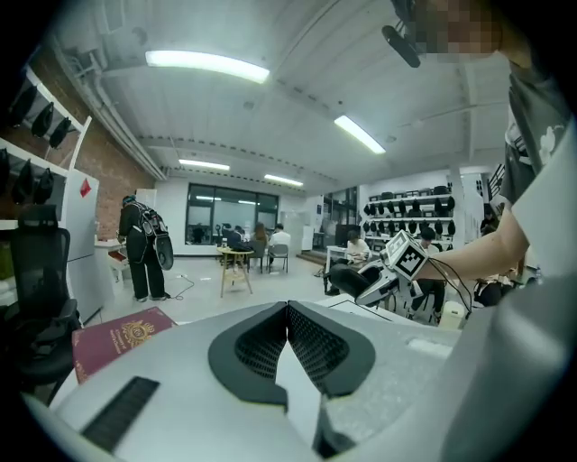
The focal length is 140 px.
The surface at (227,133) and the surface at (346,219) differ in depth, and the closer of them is the surface at (227,133).
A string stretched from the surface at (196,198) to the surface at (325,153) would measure 4.3 meters.
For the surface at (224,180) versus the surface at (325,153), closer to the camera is the surface at (325,153).
